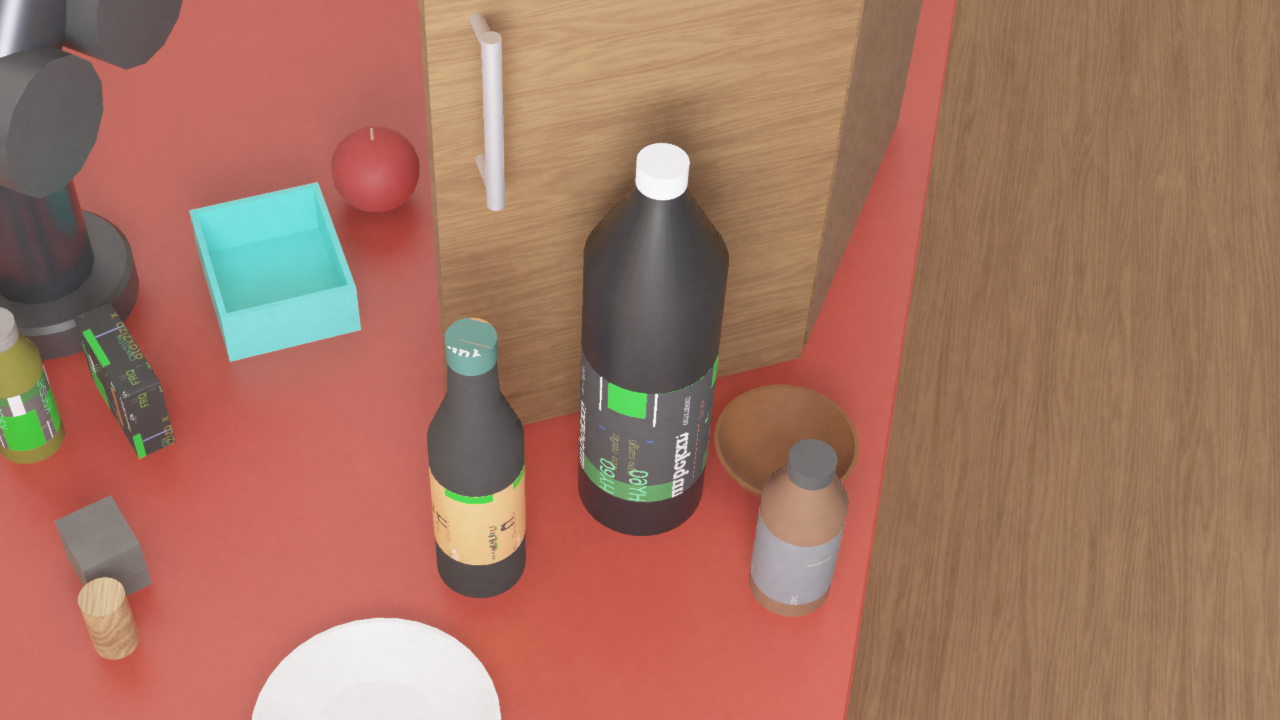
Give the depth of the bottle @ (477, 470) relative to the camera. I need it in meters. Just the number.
1.08
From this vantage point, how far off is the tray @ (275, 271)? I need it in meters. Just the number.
1.37
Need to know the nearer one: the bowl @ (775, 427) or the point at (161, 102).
bowl @ (775, 427)
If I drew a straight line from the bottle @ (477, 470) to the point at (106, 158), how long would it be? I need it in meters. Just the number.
0.54
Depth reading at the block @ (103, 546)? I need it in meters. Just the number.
1.15
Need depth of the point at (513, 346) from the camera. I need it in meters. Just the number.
1.21
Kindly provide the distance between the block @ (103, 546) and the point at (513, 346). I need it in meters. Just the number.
0.30
